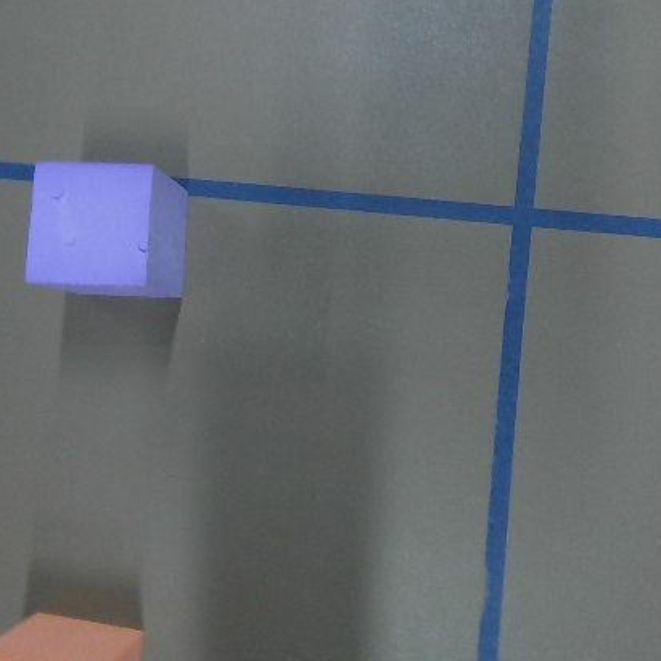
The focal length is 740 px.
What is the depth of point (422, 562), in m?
0.383
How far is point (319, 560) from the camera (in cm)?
38.8
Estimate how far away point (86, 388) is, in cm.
41.3
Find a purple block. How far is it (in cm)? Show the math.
Position in the image: (106, 221)
Edges: (31, 225), (184, 232)
Span in the image = √((184 - 31)² + (232 - 225)²) = 153 px
Real span ≈ 7.8 cm
Distance = focal length · real span / span in the image = 740 · 7.8 / 153 = 37.7 cm
